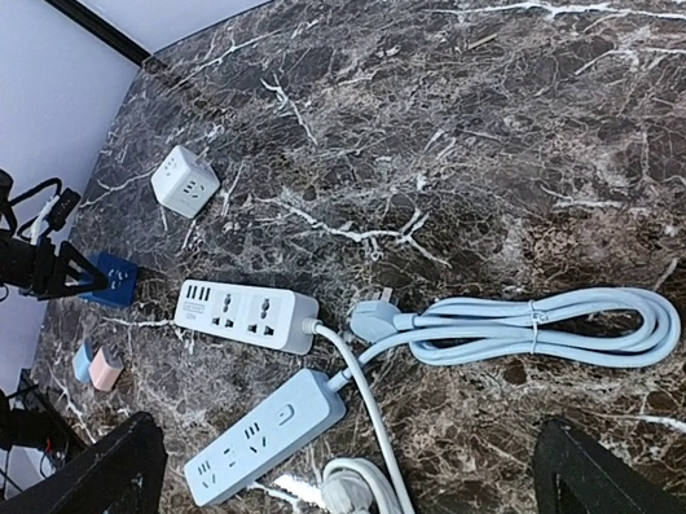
What's the distance between the gripper's fingertips and the white power strip located at (255, 316)?
0.277 m

To center the gripper on the white socket block located at (184, 181), go left or right?
left

Tool tip moves 0.6 m along its heading. Still short of the white socket block located at (184, 181) afterwards?
no

